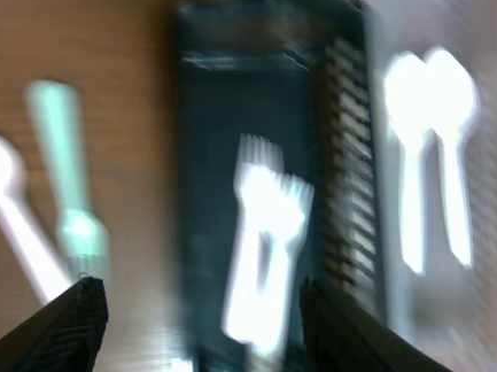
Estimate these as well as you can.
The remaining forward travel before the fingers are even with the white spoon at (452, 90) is 10in.
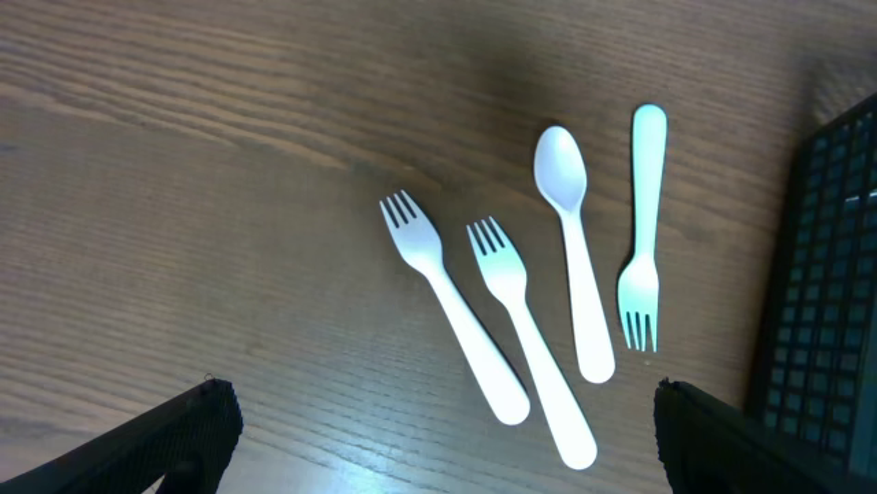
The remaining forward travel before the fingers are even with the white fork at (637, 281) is 7in.
